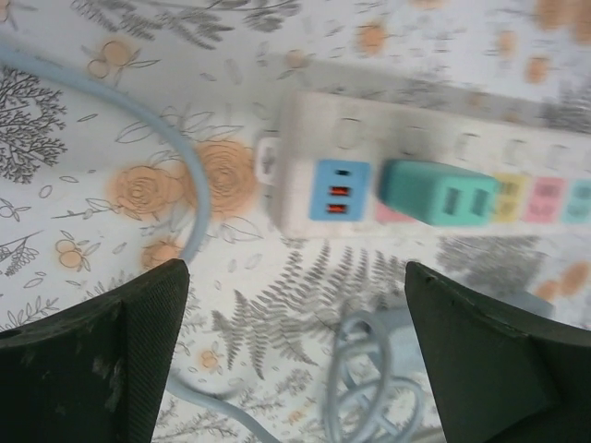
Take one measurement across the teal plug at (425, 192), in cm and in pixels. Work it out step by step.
Real size ≈ 5.7 cm
Edges: (380, 185), (492, 203)
Size in pixels = √((492 - 380)² + (203 - 185)²) = 113 px
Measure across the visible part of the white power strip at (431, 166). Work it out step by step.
Real size ≈ 7.7 cm
Edges: (431, 111), (431, 234)
Size in pixels = 234 - 111 = 123 px
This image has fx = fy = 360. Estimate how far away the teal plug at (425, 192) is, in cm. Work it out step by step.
Distance = focal length · real size / size in pixels = 360 · 5.7 / 113 = 18.2 cm
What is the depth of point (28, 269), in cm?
18.6
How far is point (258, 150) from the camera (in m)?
0.205
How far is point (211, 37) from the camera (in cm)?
18.2
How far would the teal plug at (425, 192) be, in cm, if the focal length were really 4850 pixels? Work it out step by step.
Distance = focal length · real size / size in pixels = 4850 · 5.7 / 113 = 244.6 cm
